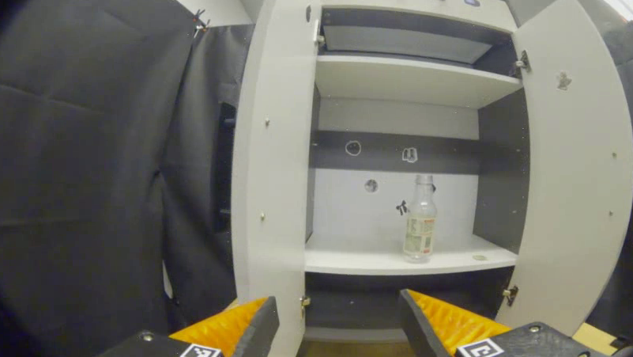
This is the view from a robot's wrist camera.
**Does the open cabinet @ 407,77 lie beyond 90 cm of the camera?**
no

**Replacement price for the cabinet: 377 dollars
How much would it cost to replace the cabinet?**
Replacing the cabinet would cost 377 dollars.

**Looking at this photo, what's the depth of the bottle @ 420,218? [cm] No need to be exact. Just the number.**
48

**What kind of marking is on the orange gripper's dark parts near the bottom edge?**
Black-and-white square tags

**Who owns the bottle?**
The photo can't tell us that.

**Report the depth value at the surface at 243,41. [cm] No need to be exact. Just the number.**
105

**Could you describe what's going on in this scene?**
A tall white cabinet stands with both doors open, and a clear bottle with a label sits on one of its shelves. Dark fabric hangs to the left, and two orange and black gripper fingers reach in from the bottom of the view.

